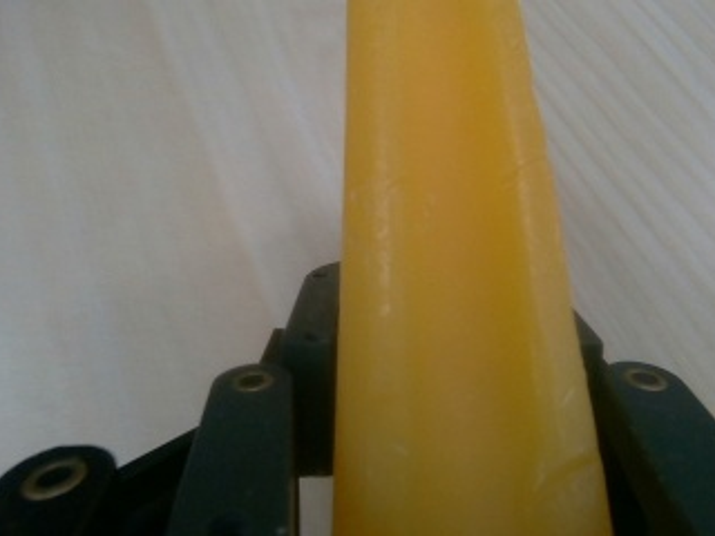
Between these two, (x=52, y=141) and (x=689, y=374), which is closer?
(x=689, y=374)

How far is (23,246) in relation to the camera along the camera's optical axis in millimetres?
158

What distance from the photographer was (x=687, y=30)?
0.645 feet

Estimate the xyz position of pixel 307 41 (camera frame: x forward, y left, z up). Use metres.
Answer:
(0.194, 0.020, 0.091)

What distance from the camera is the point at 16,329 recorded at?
0.481 feet

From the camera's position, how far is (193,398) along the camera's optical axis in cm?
13.8

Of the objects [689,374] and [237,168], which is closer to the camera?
[689,374]

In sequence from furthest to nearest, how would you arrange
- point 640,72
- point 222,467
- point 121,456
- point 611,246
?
point 640,72
point 611,246
point 121,456
point 222,467

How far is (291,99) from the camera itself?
0.182 meters

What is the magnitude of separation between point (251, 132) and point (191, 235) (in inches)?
1.75

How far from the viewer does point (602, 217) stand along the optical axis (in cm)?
16.1

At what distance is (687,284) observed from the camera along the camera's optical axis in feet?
0.495

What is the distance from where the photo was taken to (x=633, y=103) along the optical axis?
18.1 centimetres

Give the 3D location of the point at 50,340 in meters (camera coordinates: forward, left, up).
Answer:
(0.145, 0.090, -0.021)

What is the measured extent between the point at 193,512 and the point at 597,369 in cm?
5.8

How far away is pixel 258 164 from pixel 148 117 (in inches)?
1.82

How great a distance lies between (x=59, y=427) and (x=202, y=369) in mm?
40
